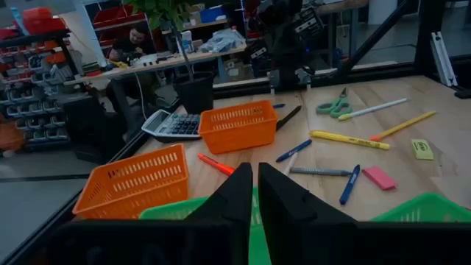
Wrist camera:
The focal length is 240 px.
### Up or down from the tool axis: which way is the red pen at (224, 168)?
down

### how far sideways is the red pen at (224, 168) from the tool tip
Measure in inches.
left 1.3

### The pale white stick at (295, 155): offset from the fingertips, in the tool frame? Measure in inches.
right 3.6, down 4.8, forward 11.2

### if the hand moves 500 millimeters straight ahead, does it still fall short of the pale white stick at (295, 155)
No

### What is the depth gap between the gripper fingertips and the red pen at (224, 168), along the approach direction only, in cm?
27.5

